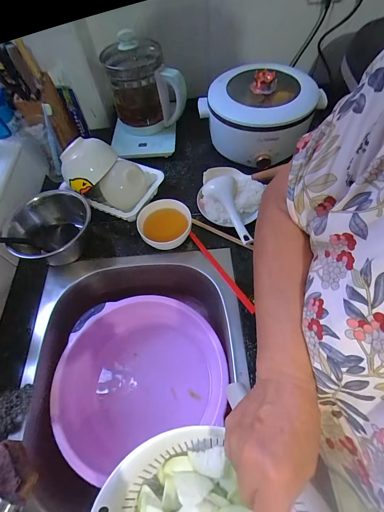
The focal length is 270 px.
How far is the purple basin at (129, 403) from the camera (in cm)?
57.0
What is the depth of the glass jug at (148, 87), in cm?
70.2
